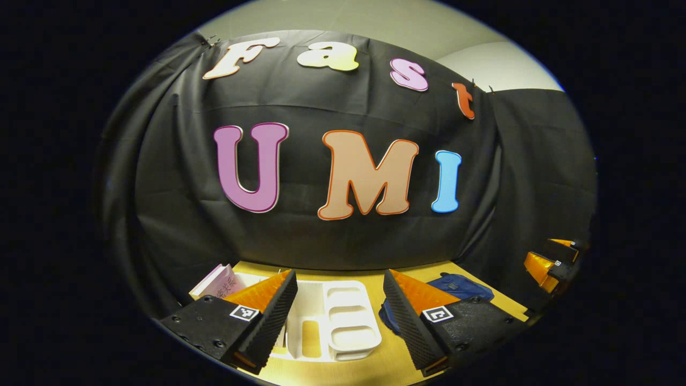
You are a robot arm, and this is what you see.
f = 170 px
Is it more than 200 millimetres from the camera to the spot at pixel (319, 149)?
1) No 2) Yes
2)
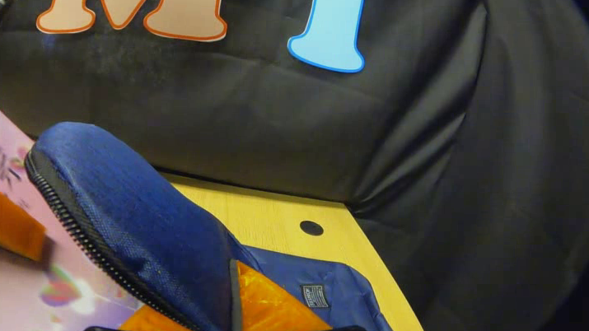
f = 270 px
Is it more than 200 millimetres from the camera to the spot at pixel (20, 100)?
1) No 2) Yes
2)
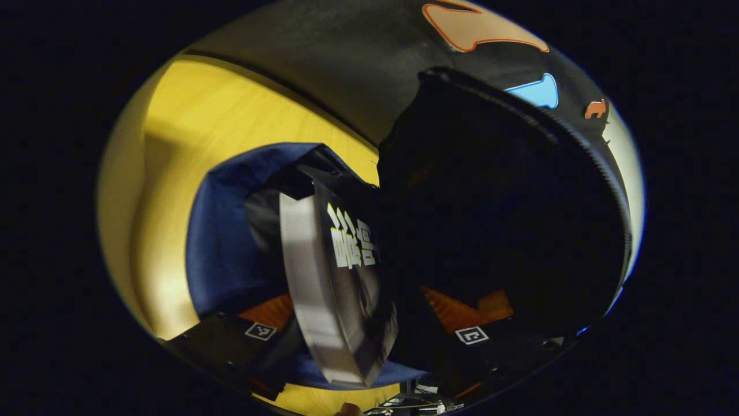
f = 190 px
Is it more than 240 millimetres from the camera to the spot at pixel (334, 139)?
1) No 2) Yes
2)
